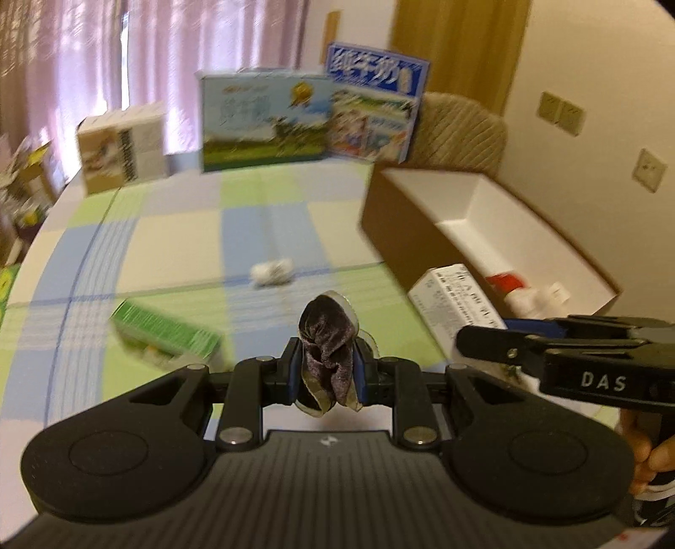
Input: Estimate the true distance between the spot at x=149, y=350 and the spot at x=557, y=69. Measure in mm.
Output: 1170 millimetres
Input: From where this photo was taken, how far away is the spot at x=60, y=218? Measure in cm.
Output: 41.2 centimetres
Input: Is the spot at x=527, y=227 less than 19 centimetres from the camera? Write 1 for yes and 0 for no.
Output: 0
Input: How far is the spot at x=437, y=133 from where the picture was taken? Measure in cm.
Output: 79.7 centimetres
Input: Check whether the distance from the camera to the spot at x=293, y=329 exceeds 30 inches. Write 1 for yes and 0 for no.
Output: 0
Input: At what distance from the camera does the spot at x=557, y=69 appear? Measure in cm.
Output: 62.1 centimetres
